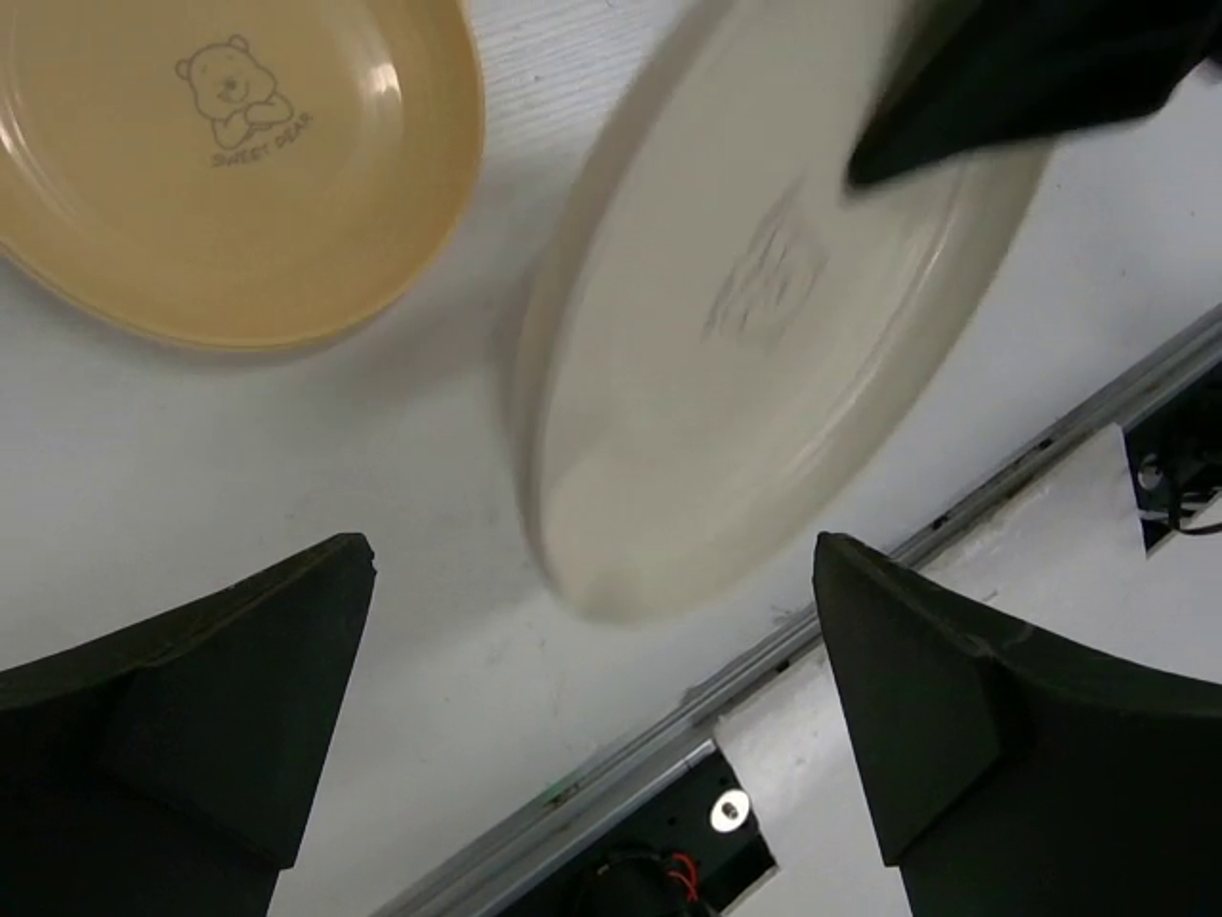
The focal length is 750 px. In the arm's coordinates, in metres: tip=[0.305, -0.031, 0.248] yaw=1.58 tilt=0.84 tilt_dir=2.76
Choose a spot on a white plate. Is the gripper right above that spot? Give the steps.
White plate: at (739, 319)
Spot straight below the gripper: (415, 445)
Gap right in the image ≈ 0.056 m
Gap up in the image ≈ 0.048 m
Image right, in the arm's axes = (cos(yaw), sin(yaw)) = (cos(1.58), sin(1.58)) = (-0.009, 1.000)
Image up, in the arm's axes = (-sin(yaw), cos(yaw)) = (-1.000, -0.009)
Move = gap right * image right + gap up * image up = 0.056 * (-0.009, 1.000) + 0.048 * (-1.000, -0.009) = (-0.049, 0.056) m
Goal = tip + move = (0.305, -0.031) + (-0.049, 0.056) = (0.256, 0.025) m
Length of the move = sqrt((-0.049)^2 + 0.056^2) = 0.074 m
Lined up (within 0.02 m)? 0.074 >= 0.02, so no
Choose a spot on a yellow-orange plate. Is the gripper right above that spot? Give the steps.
Yellow-orange plate: at (235, 172)
Spot straight below the gripper: (415, 445)
Gap right in the image ≈ -0.071 m
Gap up in the image ≈ 0.120 m
Image right, in the arm's axes = (cos(yaw), sin(yaw)) = (cos(1.58), sin(1.58)) = (-0.009, 1.000)
Image up, in the arm's axes = (-sin(yaw), cos(yaw)) = (-1.000, -0.009)
Move = gap right * image right + gap up * image up = -0.071 * (-0.009, 1.000) + 0.120 * (-1.000, -0.009) = (-0.119, -0.072) m
Goal = tip + move = (0.305, -0.031) + (-0.119, -0.072) = (0.186, -0.103) m
Length of the move = sqrt((-0.119)^2 + (-0.072)^2) = 0.139 m
Lined up (within 0.02 m)? 0.139 >= 0.02, so no
